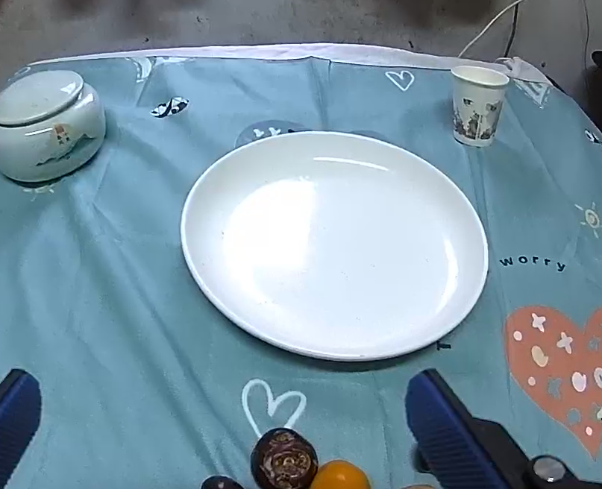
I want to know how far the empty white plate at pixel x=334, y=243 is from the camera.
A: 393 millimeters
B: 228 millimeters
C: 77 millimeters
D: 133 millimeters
A: 393 millimeters
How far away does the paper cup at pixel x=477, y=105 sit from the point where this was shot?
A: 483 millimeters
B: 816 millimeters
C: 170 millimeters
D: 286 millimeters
A: 483 millimeters
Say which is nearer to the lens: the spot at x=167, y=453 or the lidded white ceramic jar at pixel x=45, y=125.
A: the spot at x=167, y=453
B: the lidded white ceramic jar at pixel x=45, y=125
A: the spot at x=167, y=453
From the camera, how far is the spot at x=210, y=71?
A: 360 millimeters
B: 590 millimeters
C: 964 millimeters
B: 590 millimeters
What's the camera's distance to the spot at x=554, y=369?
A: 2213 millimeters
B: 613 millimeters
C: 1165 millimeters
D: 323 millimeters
D: 323 millimeters
